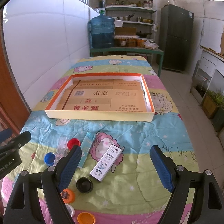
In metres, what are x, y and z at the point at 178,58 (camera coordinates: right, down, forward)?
(1.364, -1.141, 1.681)

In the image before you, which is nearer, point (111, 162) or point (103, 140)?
point (111, 162)

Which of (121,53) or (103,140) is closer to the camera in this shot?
(103,140)

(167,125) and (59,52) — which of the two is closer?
(167,125)

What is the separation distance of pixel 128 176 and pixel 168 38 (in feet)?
7.276

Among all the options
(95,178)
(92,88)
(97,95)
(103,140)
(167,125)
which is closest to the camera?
(95,178)

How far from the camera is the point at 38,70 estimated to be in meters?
0.336

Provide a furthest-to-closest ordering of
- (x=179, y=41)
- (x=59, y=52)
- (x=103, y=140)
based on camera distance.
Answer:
1. (x=179, y=41)
2. (x=59, y=52)
3. (x=103, y=140)

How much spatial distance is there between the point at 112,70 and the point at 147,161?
45.1 cm

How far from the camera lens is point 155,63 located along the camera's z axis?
2.136 m

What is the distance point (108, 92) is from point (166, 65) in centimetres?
207.7

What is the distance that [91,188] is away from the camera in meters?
0.146

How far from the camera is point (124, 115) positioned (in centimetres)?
25.0

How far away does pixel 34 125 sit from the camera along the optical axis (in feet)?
0.882

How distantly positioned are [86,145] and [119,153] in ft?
0.229

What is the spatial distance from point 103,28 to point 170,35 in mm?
1388

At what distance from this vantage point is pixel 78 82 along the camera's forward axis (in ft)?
1.414

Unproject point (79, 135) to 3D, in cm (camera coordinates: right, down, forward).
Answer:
(-7.9, 5.5, 24.2)

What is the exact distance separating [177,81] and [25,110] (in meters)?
1.993

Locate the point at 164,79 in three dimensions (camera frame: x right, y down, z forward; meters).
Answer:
(0.878, -0.554, 1.567)

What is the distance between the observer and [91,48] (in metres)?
1.029

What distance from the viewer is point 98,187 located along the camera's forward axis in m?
0.156

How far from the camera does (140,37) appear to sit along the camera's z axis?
69.33 inches
